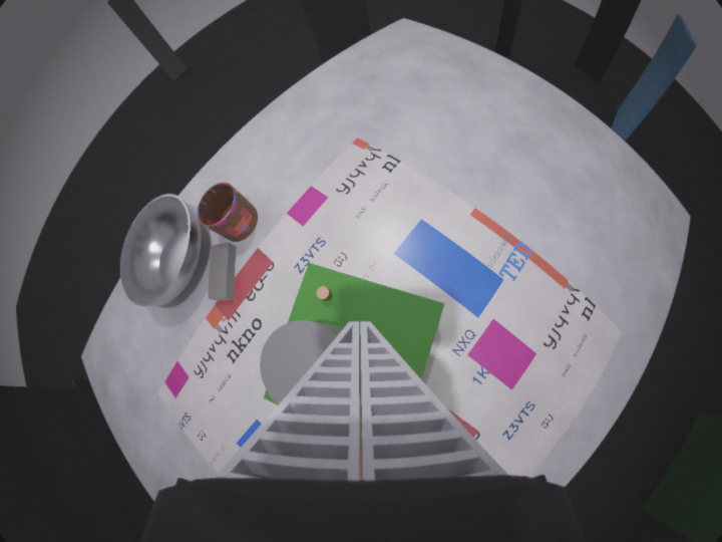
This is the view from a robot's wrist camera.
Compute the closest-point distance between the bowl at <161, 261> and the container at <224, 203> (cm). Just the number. 1.1
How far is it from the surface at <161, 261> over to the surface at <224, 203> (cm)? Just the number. 12.2
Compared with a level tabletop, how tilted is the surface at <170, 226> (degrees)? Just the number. 36
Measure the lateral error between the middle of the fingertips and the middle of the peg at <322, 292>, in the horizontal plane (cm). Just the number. 4.4
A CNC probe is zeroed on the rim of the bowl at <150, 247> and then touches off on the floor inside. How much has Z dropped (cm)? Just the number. 4.4
